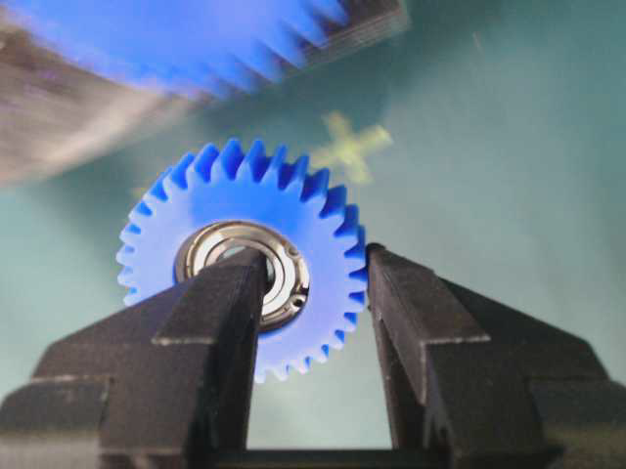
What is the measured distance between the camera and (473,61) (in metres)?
0.20

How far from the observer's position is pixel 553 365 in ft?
0.28

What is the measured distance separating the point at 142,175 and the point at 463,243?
118mm

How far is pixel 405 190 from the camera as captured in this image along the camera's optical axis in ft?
0.73

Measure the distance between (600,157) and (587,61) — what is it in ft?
0.11

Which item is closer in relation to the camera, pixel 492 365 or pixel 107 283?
pixel 492 365

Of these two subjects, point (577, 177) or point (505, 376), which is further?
point (577, 177)

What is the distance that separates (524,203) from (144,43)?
0.467 ft

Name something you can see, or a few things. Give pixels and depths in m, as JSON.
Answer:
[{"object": "small gear", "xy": [318, 249], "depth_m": 0.148}]

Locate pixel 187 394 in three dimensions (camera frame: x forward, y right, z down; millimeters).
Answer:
(81, -16, 19)

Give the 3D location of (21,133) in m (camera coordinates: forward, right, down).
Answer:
(0.197, -0.089, -0.034)

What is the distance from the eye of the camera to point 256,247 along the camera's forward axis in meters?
0.16

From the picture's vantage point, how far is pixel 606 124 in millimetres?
207

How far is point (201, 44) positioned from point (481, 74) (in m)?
0.10

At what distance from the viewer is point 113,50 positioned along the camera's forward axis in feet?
0.46

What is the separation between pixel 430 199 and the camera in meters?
0.22

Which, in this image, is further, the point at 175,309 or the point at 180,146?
the point at 180,146

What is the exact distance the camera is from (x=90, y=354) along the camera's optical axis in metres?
0.09
